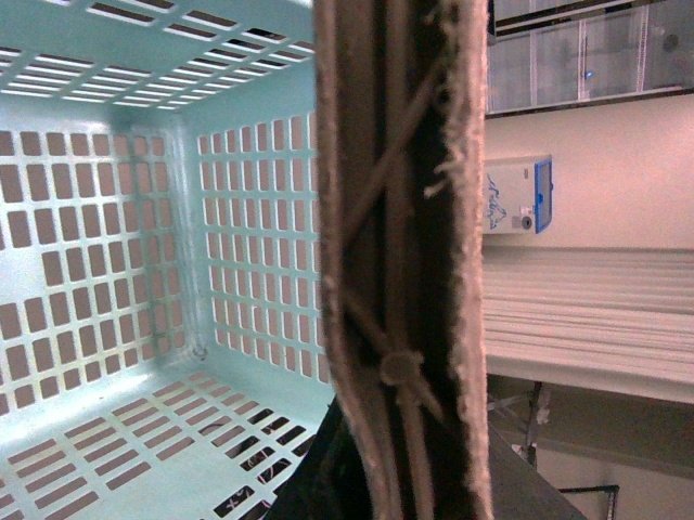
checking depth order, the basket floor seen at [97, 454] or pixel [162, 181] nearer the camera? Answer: the basket floor seen at [97, 454]
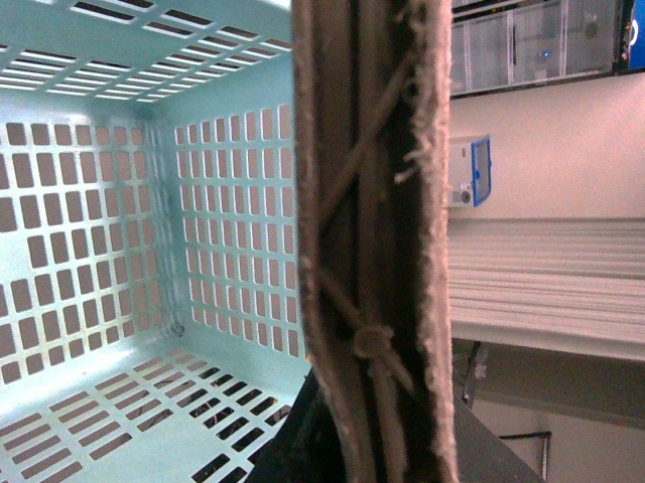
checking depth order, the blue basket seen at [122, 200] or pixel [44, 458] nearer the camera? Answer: pixel [44, 458]
